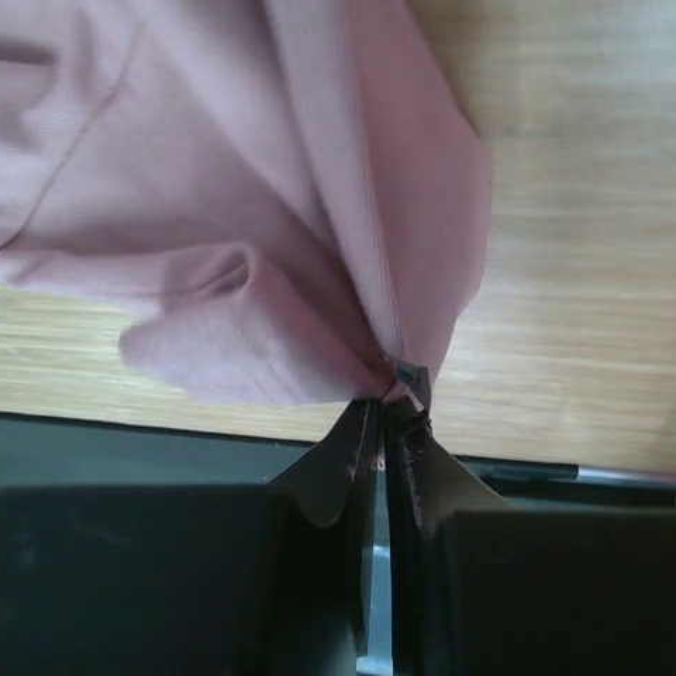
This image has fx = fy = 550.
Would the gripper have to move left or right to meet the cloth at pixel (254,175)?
Left
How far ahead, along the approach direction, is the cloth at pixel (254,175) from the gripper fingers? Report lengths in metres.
Roughly 0.043 metres
